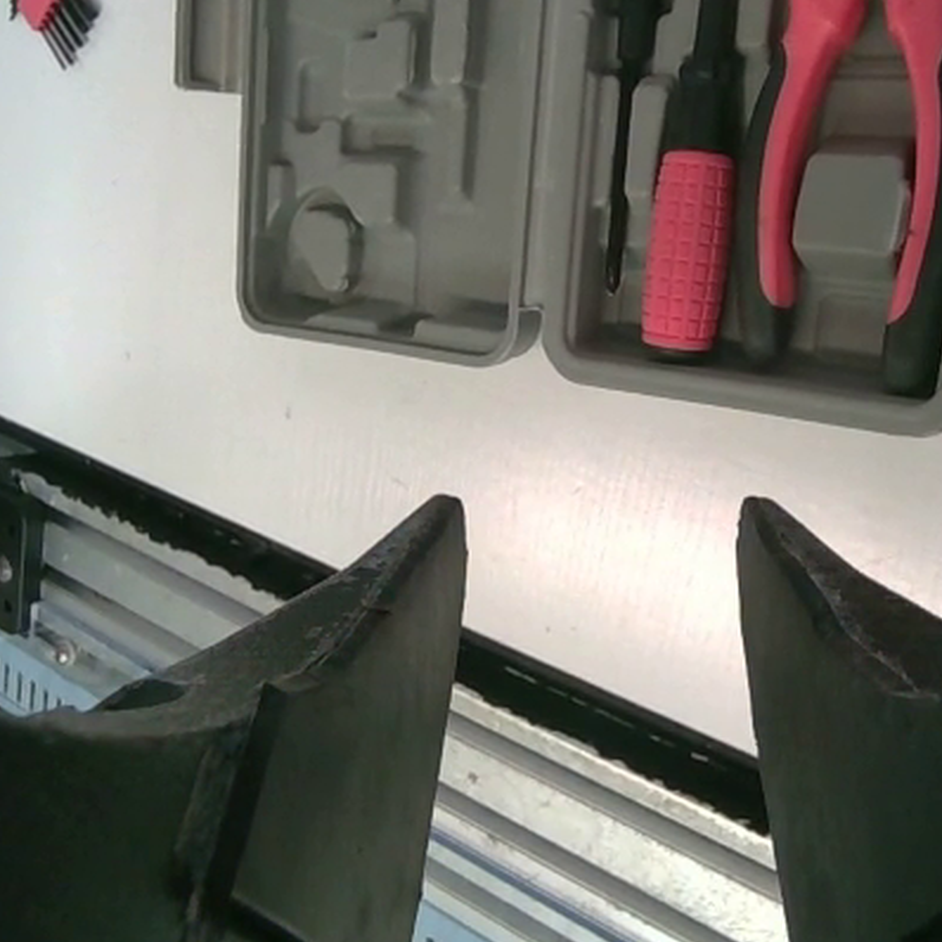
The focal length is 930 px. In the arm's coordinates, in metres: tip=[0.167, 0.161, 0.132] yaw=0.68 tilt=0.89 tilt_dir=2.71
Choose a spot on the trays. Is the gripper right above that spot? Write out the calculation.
Trays: pixel (389, 330)
Where the gripper would land: (794, 429)
Offset right in the picture ≈ -0.139 m
Offset up in the picture ≈ 0.022 m
Picture right, in the arm's axes = (cos(yaw), sin(yaw)) = (cos(0.68), sin(0.68)) = (0.778, 0.629)
Picture up, in the arm's axes = (-sin(yaw), cos(yaw)) = (-0.629, 0.778)
Move = offset right × picture right + offset up × picture up = -0.139 × (0.778, 0.629) + 0.022 × (-0.629, 0.778) = (-0.122, -0.070) m
Goal = tip + move = (0.167, 0.161) + (-0.122, -0.070) = (0.045, 0.091) m
Distance to move = √((-0.122)² + (-0.070)²) = 0.141 m
Lined up (within 0.02 m)? 0.141 ≥ 0.02, so no
